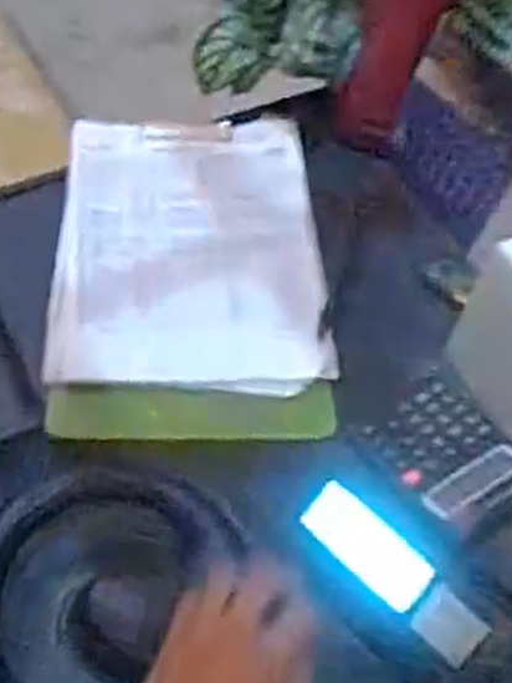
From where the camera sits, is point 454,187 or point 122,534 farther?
point 454,187

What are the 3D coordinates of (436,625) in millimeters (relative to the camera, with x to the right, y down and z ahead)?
(125, 196, 657)

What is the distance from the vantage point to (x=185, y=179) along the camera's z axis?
84.7 cm

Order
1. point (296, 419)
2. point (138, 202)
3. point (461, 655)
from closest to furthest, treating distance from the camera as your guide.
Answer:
point (461, 655)
point (296, 419)
point (138, 202)

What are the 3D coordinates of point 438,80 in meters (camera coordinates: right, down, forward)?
(0.165, -0.238, 0.830)

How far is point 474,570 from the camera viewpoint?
66.3cm

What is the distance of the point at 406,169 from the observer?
87.7 centimetres

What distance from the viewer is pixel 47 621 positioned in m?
0.637

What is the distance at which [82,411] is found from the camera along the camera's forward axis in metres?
0.705

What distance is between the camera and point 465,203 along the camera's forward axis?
846mm

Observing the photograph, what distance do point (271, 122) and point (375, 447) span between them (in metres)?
0.372

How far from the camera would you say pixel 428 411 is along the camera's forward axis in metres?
0.729

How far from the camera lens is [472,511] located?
0.682 meters

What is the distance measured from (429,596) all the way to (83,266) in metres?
0.381

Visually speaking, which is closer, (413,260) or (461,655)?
(461,655)

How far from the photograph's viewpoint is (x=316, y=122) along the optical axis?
2.992 feet

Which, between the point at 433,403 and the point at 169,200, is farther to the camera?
the point at 169,200

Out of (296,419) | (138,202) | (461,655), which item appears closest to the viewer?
(461,655)

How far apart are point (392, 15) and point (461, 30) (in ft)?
0.225

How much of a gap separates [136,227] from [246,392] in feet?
0.615

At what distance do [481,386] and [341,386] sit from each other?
0.109 m

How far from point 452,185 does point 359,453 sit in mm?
287

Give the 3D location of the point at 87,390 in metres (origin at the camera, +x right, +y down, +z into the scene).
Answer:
(-0.133, 0.038, 0.714)
